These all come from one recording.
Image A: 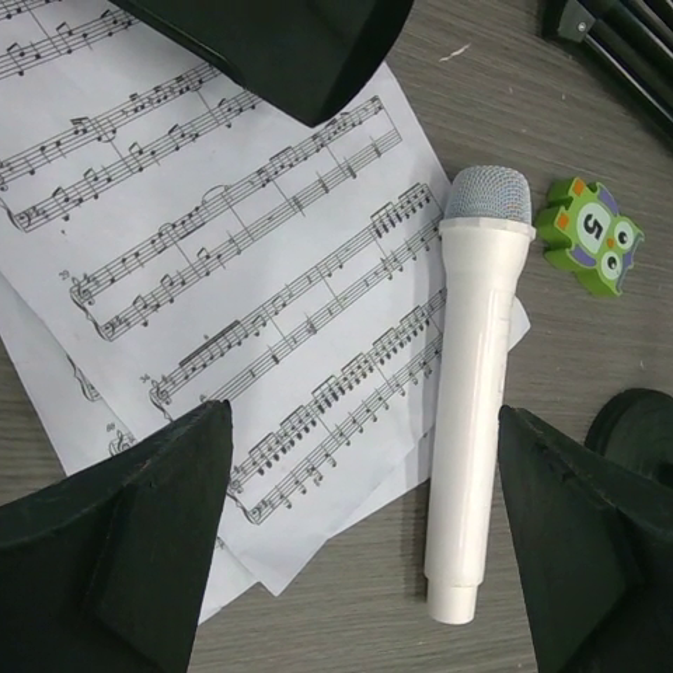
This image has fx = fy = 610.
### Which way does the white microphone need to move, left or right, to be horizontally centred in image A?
left

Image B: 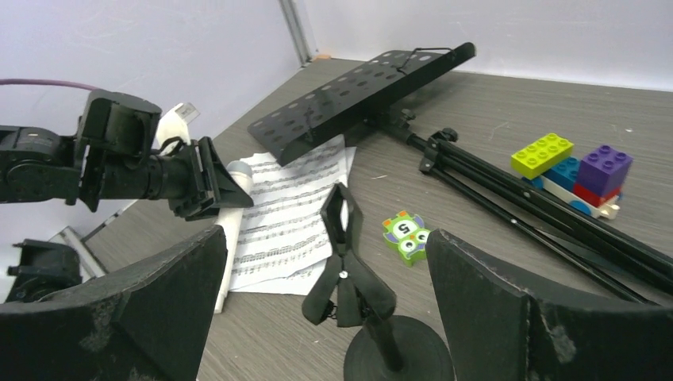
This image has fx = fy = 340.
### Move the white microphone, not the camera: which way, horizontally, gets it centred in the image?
right

